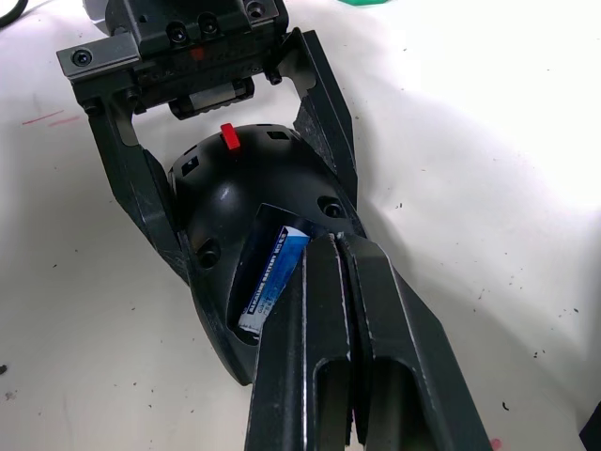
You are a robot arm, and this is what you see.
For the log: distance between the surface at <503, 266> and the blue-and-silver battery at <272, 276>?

0.079 m

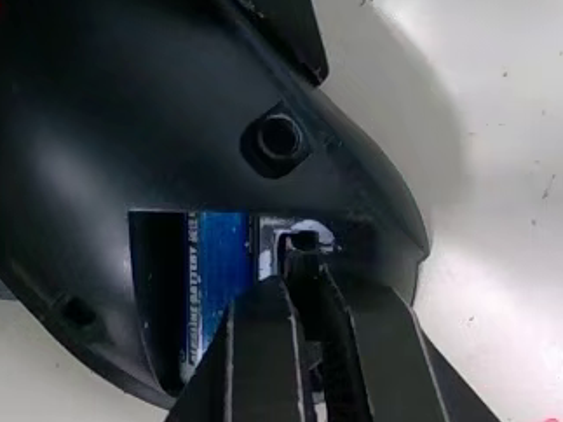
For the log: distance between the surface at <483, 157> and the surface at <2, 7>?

0.080 m

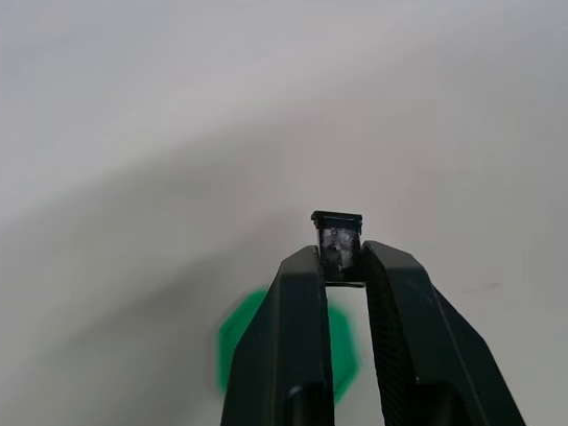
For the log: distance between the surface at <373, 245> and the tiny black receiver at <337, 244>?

0.010 m

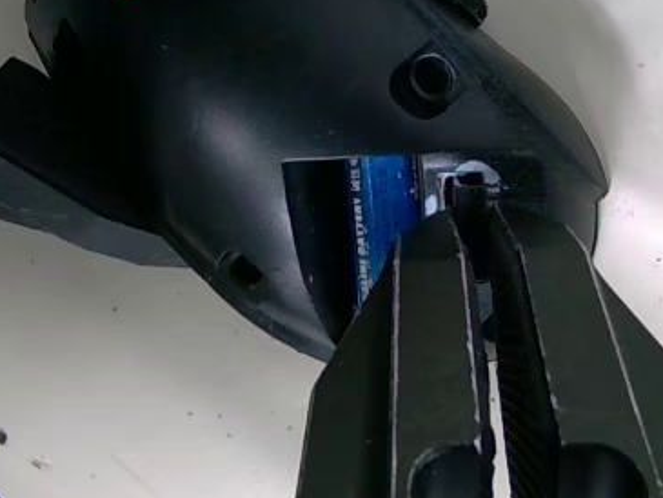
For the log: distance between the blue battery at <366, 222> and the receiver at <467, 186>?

0.017 m

